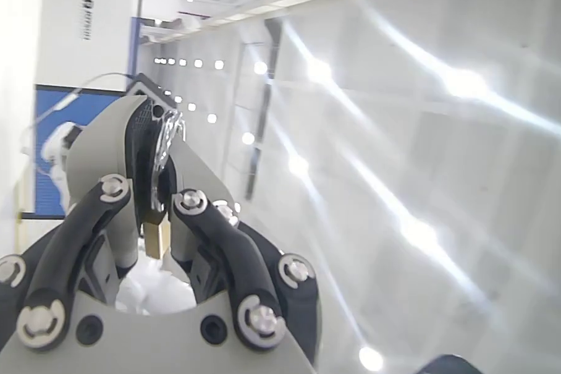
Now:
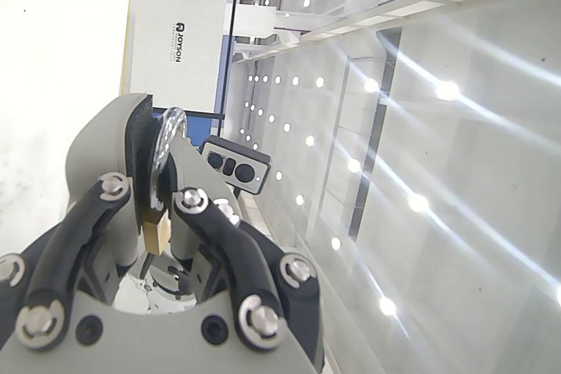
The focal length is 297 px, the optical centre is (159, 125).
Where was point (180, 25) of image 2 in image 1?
[88, 2]
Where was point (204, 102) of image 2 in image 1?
[115, 82]
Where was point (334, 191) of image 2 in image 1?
[233, 162]
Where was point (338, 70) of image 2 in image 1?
[233, 54]
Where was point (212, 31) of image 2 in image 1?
[120, 10]
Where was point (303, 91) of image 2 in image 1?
[204, 73]
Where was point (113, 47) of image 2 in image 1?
[32, 6]
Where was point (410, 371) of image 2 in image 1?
hidden
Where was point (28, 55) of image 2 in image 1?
out of view
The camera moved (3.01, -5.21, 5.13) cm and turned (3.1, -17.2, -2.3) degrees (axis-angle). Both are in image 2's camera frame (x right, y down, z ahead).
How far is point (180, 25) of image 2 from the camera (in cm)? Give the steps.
In image 1: (88, 2)
Lens distortion: small
With the camera's turn undone = (88, 2) rotated by (-3.1, 17.2, 2.3) degrees = (183, 22)
Shift in x = 183 - 180 = 3 px, too small to triangulate
Estimated depth ≈ 276.1 cm
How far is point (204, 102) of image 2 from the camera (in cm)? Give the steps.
In image 1: (115, 82)
Lens distortion: small
With the camera's turn undone = (115, 82) rotated by (-3.1, 17.2, 2.3) degrees = (206, 98)
Shift in y = 98 - 102 = -4 px, too small to triangulate
Estimated depth ≈ 287.9 cm
